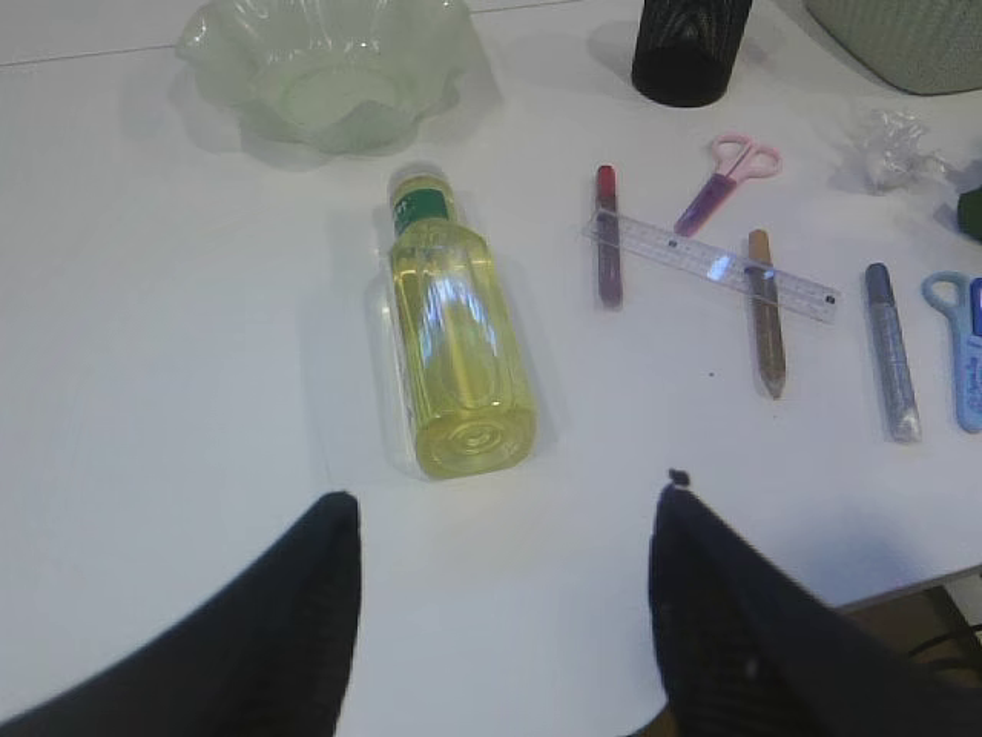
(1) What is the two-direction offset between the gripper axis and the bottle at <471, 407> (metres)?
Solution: left by 0.013 m and down by 0.085 m
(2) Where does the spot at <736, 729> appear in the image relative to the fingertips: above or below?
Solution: below
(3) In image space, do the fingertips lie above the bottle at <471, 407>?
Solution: no
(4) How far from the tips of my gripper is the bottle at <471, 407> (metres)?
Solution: 0.240 m
